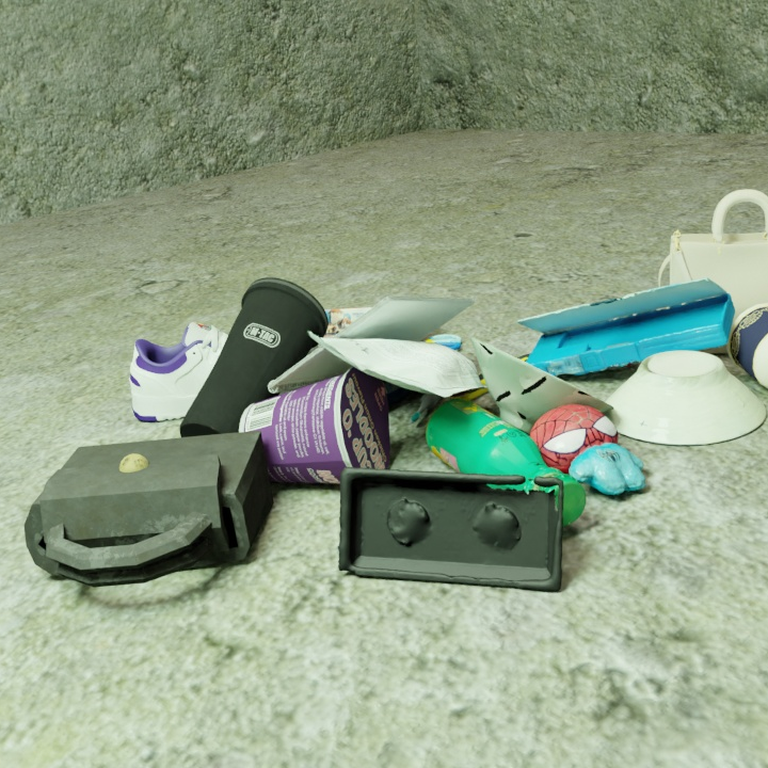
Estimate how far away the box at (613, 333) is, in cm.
116.0
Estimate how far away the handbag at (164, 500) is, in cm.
87.0
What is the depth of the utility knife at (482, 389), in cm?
122.4
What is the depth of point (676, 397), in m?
1.037
